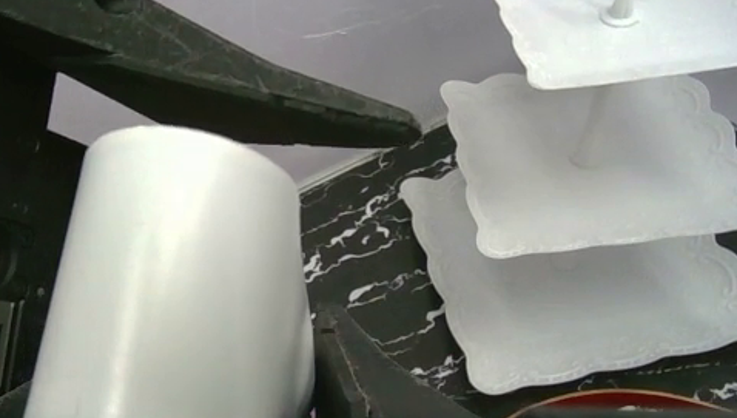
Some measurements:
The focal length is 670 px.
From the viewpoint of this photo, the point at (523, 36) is 42.2 centimeters away.
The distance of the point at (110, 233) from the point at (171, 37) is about 7.4 centimeters.
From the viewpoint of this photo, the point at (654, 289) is 59.9 centimeters away.
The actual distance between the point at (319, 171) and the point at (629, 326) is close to 34.6 centimeters.
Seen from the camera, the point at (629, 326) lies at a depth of 57.2 centimeters.
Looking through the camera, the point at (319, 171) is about 74.9 centimeters away.
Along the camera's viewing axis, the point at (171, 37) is 14.5 centimeters out.
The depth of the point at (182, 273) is 8.5 centimeters.
